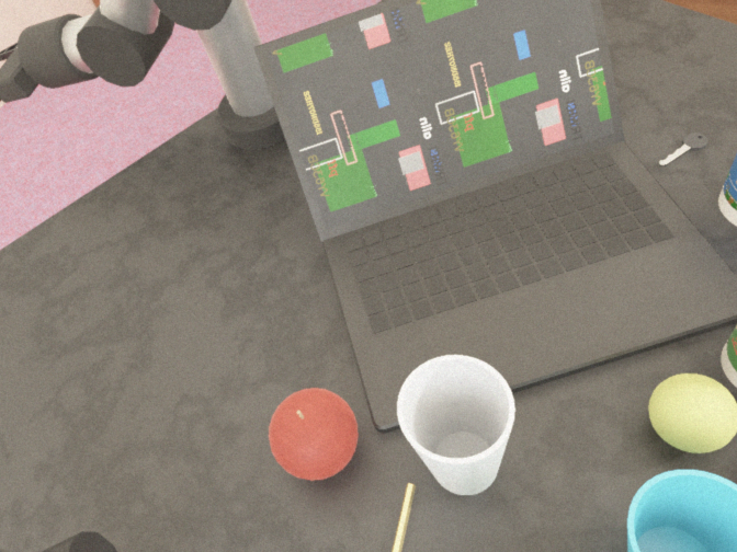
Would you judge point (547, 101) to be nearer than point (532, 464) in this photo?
No

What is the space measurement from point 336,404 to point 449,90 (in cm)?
30.6

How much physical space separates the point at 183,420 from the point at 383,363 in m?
0.181

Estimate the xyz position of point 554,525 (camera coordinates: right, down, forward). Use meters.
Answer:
(0.125, 0.169, 0.411)

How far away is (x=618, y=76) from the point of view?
0.654 m

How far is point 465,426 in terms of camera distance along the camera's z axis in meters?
0.448

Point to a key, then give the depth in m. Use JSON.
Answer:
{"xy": [688, 144], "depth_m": 0.577}

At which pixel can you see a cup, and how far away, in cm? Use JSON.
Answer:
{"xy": [457, 421], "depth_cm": 44.3}

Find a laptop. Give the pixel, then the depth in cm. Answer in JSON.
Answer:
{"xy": [486, 194], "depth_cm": 57.5}

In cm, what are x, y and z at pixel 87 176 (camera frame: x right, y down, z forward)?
(-110.9, -39.2, 228.5)

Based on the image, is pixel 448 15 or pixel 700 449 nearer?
pixel 700 449

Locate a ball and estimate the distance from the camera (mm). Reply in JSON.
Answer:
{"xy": [693, 413], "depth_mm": 390}

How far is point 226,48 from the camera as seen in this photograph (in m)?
0.609

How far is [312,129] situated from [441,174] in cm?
13.0

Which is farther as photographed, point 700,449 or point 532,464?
point 532,464

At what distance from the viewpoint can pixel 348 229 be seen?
580 millimetres

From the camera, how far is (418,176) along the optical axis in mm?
572

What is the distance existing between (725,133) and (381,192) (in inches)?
12.91

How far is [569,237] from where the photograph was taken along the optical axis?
530 mm

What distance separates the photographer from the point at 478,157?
22.54 inches

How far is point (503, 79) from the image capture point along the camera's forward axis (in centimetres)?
55.4
